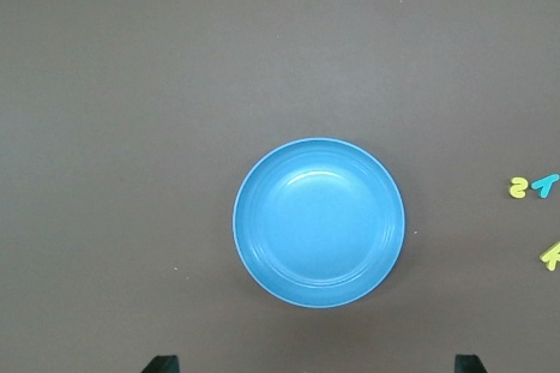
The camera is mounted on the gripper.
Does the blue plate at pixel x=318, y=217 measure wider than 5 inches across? Yes.
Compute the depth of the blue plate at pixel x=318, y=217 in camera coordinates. 21.7 inches.
